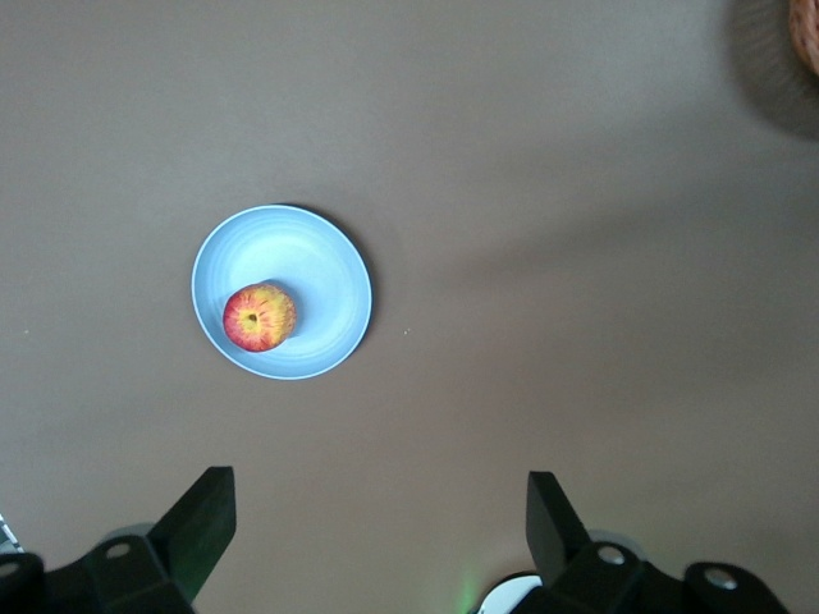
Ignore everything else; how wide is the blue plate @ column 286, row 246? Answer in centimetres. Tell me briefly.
The blue plate @ column 286, row 246: about 19.9 cm.
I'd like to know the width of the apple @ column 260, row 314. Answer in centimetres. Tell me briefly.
7.5 cm wide.
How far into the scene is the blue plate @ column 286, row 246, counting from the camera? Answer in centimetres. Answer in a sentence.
The blue plate @ column 286, row 246 sits about 54.9 cm away.
